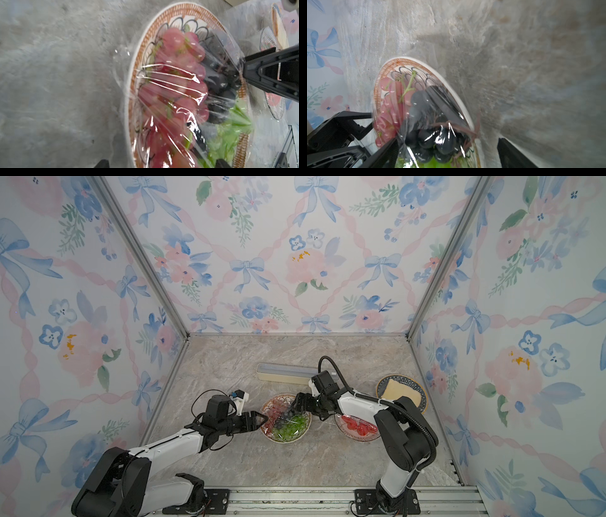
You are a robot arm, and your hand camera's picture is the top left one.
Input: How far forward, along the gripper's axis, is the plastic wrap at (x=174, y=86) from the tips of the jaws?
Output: Counting only the direction the gripper points, the plastic wrap at (x=174, y=86) is ahead of the jaw tips by 0.037 m.
